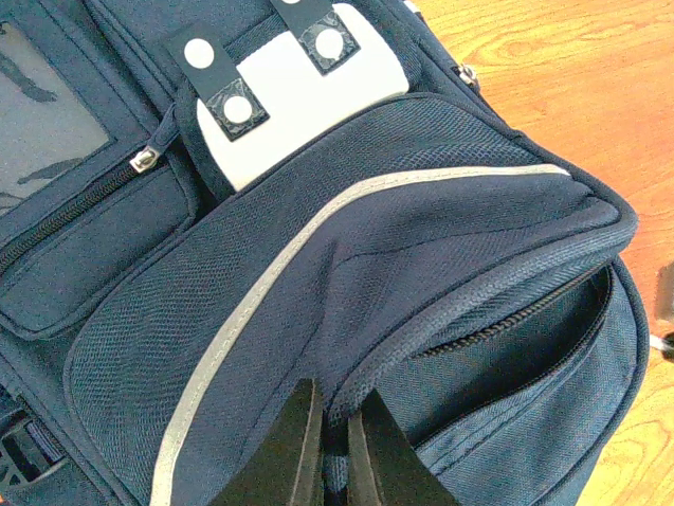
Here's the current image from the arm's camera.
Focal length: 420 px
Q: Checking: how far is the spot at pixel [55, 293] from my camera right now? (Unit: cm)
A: about 18.8 cm
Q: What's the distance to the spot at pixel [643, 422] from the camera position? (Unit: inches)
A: about 13.2 in
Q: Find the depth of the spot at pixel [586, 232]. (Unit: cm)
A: about 10.6 cm
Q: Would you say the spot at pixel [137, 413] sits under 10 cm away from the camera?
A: no
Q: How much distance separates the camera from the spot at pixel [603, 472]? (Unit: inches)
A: about 12.4 in
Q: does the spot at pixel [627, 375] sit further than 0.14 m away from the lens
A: yes
